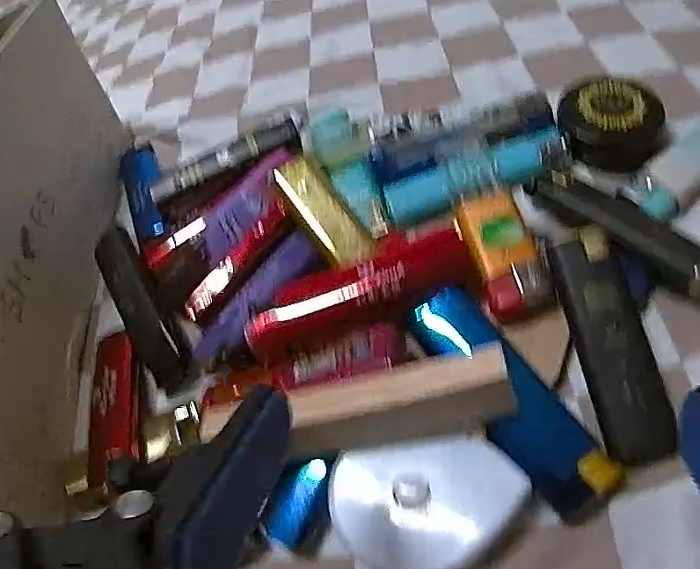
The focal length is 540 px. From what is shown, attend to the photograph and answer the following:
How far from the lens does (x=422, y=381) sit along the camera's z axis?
0.488 ft

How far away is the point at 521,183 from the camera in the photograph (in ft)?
0.704

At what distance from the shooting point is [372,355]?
16.6 centimetres

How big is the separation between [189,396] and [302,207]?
0.285 feet

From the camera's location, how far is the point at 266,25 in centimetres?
35.3

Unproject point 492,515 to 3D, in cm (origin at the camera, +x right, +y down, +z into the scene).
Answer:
(3.6, 6.5, 13.9)

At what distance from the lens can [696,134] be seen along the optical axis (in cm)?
19.4

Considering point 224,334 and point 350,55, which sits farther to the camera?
point 350,55

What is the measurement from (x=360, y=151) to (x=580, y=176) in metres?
0.097

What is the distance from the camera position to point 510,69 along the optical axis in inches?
10.30

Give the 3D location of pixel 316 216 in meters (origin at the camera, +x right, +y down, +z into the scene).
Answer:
(-0.013, -0.026, 0.208)

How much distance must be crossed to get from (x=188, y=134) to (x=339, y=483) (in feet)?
0.721

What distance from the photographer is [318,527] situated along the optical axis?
16.3 cm

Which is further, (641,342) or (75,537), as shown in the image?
(641,342)

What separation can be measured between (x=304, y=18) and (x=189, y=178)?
16.8cm

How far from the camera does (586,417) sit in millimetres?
159

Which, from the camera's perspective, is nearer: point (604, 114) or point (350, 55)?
point (604, 114)

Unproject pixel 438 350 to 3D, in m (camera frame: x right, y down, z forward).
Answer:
(0.028, 0.021, 0.172)

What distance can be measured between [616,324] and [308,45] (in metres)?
0.260

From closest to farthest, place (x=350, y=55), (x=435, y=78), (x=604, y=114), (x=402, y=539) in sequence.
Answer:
(x=402, y=539) → (x=604, y=114) → (x=435, y=78) → (x=350, y=55)

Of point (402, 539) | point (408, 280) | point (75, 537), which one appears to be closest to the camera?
point (75, 537)

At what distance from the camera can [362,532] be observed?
0.147 meters

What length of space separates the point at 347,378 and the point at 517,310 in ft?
0.200
